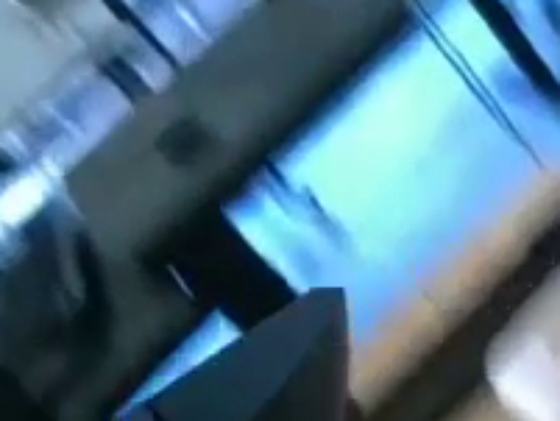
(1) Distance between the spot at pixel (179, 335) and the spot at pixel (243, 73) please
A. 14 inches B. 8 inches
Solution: A
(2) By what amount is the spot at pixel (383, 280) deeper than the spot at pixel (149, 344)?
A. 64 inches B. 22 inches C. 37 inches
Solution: A
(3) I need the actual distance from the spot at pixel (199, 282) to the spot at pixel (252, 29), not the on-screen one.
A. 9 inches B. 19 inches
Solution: B
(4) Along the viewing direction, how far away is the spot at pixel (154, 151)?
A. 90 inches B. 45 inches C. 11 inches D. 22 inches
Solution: B
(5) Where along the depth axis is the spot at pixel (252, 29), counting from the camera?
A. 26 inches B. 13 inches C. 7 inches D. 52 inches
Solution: D
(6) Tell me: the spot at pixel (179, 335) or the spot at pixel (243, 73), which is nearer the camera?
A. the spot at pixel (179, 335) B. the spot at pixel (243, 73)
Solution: A
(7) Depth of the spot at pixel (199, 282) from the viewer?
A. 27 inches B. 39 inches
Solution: B
